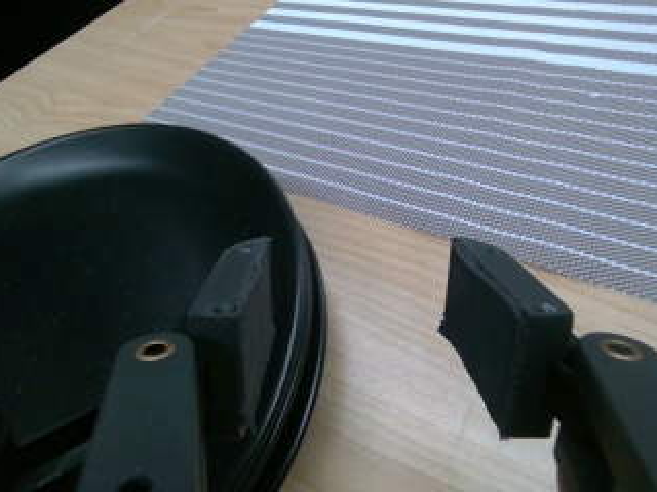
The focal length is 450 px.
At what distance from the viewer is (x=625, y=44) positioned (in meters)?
0.270

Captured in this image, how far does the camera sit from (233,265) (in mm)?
87

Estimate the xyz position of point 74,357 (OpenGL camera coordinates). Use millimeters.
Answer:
(-101, -45, -176)

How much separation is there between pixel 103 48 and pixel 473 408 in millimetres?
416

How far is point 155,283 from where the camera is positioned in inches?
7.43

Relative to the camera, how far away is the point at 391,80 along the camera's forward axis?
0.937 ft

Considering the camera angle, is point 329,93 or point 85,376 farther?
point 329,93

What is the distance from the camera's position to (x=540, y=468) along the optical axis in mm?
141

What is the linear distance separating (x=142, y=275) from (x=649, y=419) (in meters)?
0.182

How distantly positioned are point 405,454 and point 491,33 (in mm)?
275

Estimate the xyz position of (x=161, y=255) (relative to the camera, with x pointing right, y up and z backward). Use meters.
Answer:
(-0.073, -0.004, -0.195)

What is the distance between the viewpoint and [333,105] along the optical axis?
279 mm

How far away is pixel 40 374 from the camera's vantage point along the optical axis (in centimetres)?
17.4

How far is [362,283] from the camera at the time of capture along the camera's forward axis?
0.195 metres

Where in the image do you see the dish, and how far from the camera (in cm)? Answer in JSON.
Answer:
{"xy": [64, 236], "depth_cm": 20.9}

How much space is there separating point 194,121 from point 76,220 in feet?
0.369
